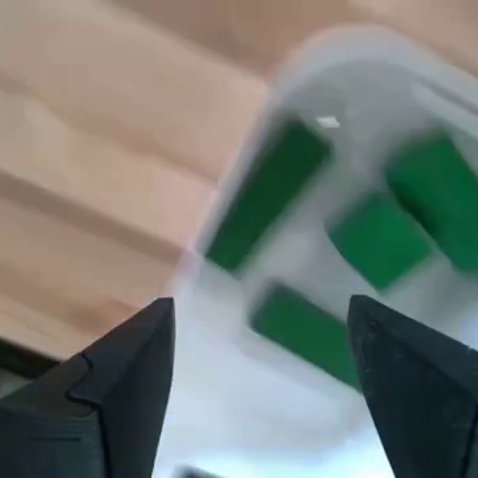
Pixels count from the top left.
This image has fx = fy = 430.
Toward which side of the frame must the white plastic bin at x=266, y=418 be moved to get to the green cube at x=381, y=243? Say left or right.
Answer: right
Judging by the image, which way, down or up, should the white plastic bin at x=266, y=418 go to reach the green cube at x=381, y=243?
Answer: up
